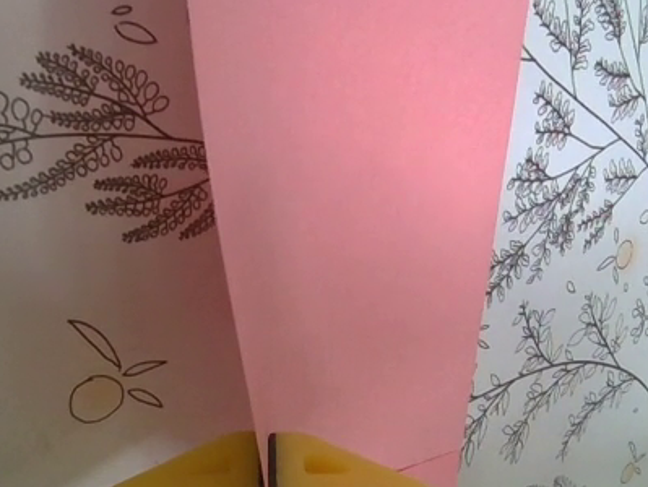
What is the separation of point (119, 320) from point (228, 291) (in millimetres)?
19

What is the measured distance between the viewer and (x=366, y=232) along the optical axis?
4.81 inches

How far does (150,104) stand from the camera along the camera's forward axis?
0.291 feet

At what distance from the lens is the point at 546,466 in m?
0.195

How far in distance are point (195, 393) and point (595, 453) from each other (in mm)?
160

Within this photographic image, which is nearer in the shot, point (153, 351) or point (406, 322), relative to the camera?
point (153, 351)

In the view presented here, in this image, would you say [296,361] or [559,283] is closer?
[296,361]

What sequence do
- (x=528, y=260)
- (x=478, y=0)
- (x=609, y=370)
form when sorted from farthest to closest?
(x=609, y=370), (x=528, y=260), (x=478, y=0)

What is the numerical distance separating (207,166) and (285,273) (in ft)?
0.082

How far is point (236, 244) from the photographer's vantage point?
0.103 metres

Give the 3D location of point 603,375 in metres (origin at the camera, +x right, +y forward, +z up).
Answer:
(0.085, 0.205, -0.041)

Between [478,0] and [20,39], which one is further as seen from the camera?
[478,0]

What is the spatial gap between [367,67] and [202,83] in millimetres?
34

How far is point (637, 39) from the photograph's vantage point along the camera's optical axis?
0.566ft

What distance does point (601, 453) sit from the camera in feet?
0.716

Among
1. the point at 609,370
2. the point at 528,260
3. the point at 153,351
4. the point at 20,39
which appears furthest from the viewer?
the point at 609,370

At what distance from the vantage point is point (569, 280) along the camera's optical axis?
7.01 inches

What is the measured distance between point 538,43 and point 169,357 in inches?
4.17

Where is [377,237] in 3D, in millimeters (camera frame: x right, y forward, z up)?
(10, 125, 1)

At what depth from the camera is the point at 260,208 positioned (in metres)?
0.105

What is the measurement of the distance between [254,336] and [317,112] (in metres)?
0.040

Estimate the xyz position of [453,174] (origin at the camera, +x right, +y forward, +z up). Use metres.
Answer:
(0.027, 0.135, 0.014)

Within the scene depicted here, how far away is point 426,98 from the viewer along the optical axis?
125 mm
